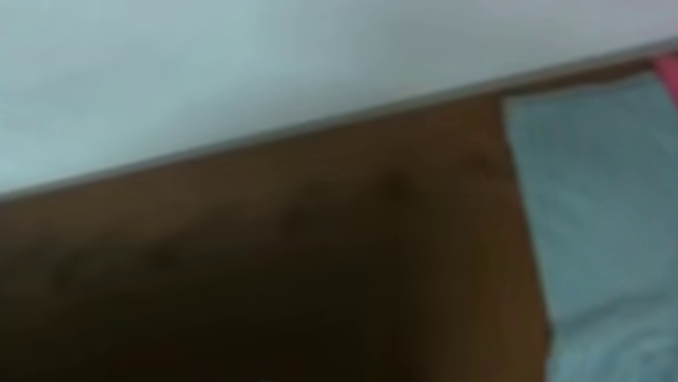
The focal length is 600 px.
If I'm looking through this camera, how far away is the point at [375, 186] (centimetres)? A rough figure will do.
~56 cm.
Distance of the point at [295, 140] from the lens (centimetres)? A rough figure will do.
~59 cm.
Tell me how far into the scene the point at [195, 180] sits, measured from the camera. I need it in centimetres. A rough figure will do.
~59 cm.
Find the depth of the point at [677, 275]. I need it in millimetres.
~483 mm.
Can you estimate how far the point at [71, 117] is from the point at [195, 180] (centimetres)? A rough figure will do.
~14 cm.
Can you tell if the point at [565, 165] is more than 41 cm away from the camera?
Yes.
